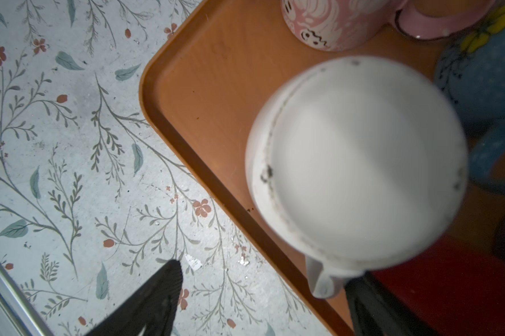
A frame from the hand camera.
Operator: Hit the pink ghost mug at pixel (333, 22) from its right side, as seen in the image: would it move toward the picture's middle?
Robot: Yes.
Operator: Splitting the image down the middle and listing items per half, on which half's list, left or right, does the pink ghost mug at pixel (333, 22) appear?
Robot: Right.
